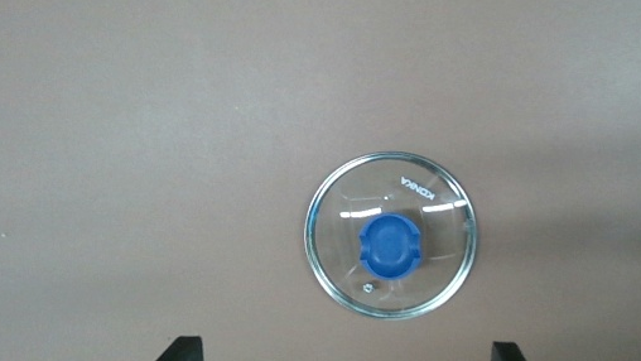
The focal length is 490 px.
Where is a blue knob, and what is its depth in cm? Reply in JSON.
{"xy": [390, 236], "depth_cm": 44.4}
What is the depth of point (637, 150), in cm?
48.3
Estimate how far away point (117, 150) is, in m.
0.502
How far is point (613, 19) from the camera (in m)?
0.471
